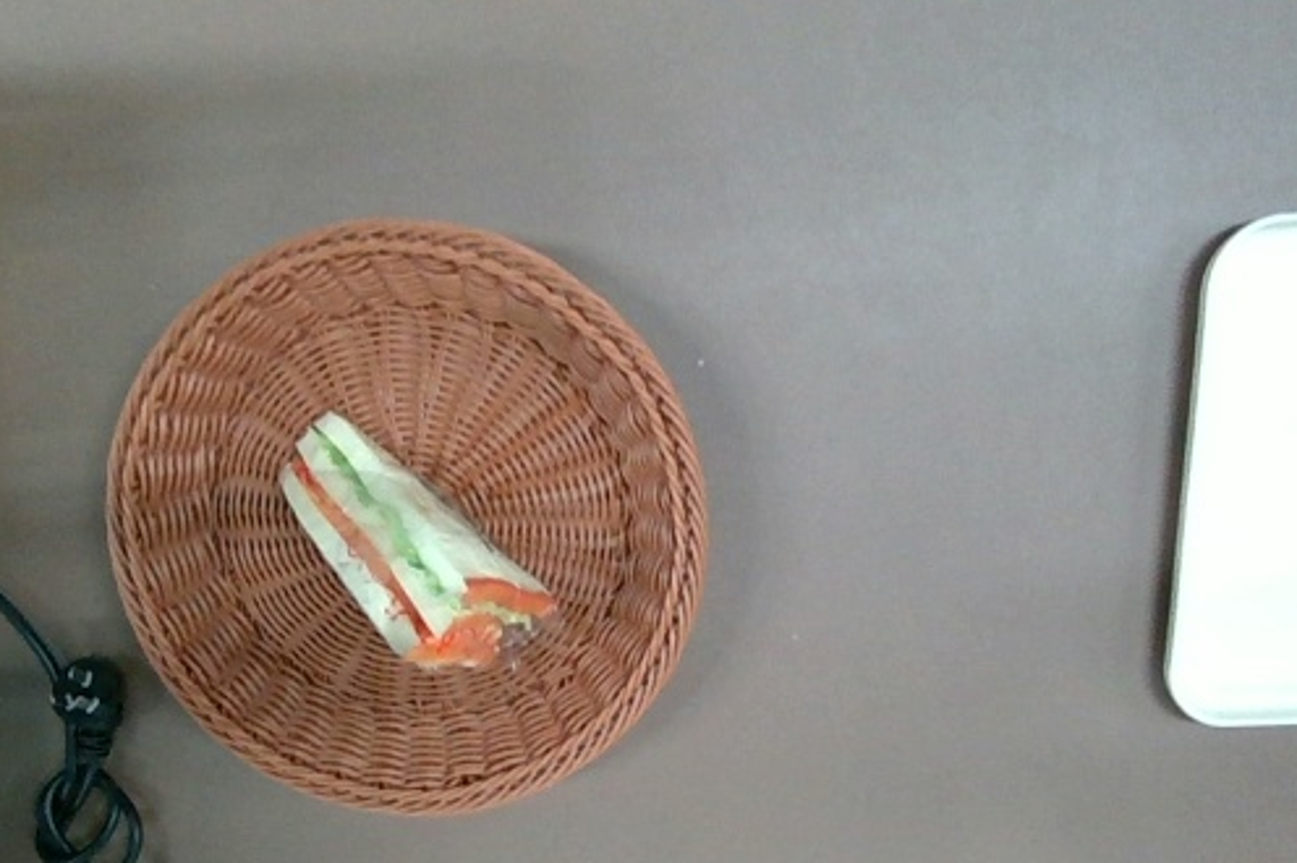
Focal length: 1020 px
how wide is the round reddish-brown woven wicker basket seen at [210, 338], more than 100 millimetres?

Yes

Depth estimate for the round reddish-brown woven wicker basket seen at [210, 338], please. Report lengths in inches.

Approximately 19.0 inches

